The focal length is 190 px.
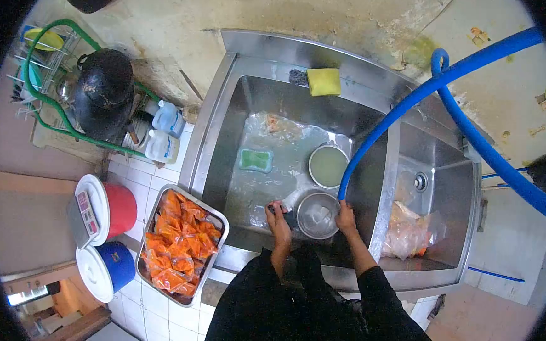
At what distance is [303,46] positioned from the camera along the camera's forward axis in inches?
21.32

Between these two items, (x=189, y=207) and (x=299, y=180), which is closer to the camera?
(x=189, y=207)

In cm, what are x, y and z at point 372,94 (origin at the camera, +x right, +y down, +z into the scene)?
(33.4, -25.8, 55.9)

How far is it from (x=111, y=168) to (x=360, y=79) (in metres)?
1.987

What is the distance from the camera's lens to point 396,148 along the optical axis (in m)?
0.526

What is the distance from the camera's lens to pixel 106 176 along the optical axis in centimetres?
130.8

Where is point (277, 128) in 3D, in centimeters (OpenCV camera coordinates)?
(1.9, -17.9, 82.4)

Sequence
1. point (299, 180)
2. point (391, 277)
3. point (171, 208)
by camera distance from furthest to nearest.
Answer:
point (299, 180) → point (391, 277) → point (171, 208)

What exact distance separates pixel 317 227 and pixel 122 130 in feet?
3.542

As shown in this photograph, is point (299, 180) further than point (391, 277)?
Yes

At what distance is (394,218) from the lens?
71.0 centimetres

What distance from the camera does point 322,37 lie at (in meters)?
0.428

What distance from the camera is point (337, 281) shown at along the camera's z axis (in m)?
0.476

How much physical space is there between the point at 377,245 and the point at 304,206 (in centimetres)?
36.1

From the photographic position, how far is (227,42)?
0.552 m

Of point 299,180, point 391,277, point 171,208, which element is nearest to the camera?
point 171,208

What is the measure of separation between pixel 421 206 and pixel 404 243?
10.73 inches

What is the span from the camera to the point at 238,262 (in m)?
0.448

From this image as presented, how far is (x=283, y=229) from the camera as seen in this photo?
481 millimetres

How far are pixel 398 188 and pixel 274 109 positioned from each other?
2.317 feet

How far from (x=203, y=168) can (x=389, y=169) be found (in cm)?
55.2

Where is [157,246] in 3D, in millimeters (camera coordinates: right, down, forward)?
(-287, 187, 391)
